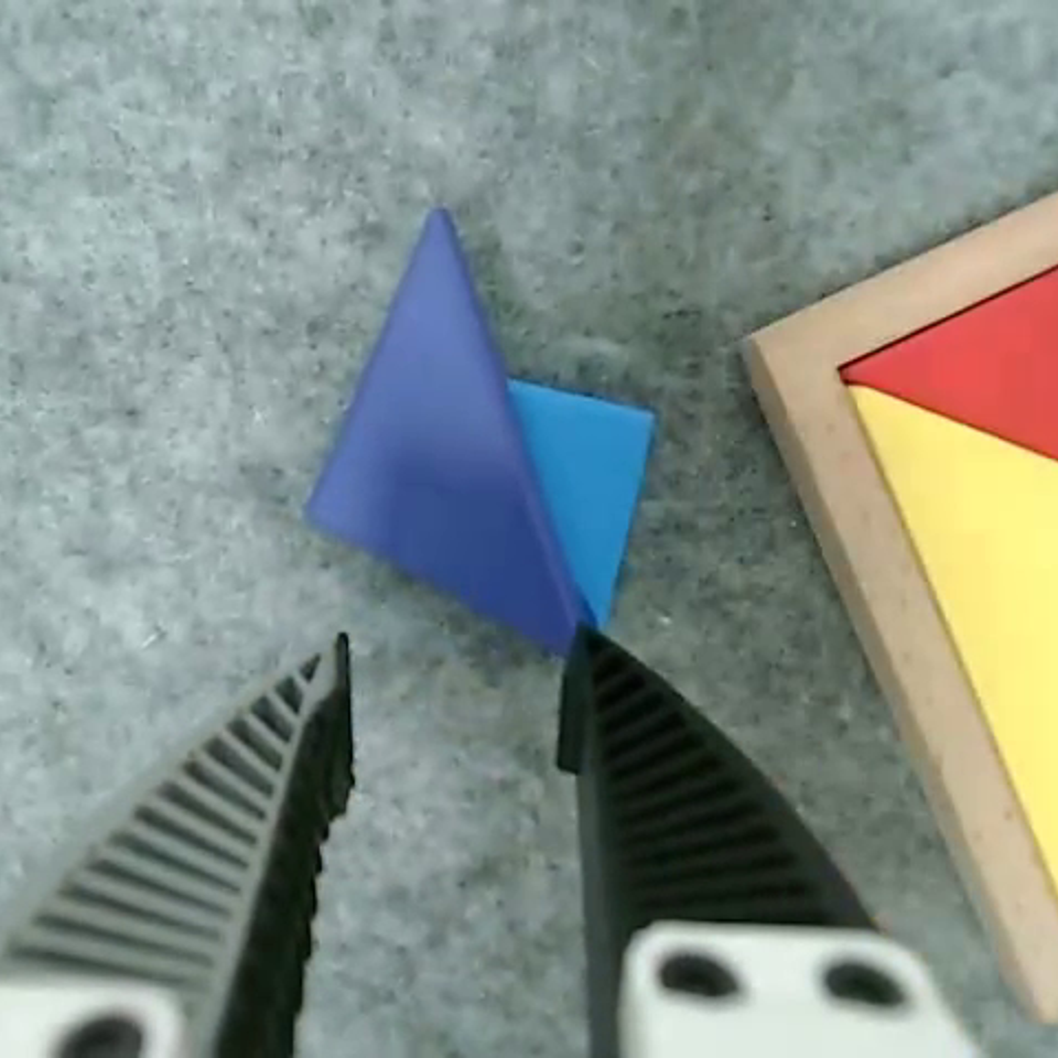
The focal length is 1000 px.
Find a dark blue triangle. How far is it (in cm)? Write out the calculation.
Position in the image: (428, 483)
Opposite edges: (313, 492), (518, 425)
Apparent size = sqrt((518 - 313)^2 + (492 - 425)^2) = 216 px
True size ≈ 3.1 cm
Depth = focal length * true size / apparent size = 1000 * 3.1 / 216 = 14.4 cm
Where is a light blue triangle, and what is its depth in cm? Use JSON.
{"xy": [589, 446], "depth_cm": 14.3}
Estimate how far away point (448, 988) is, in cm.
16.0
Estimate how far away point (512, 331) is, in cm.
15.6
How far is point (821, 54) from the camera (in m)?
0.16
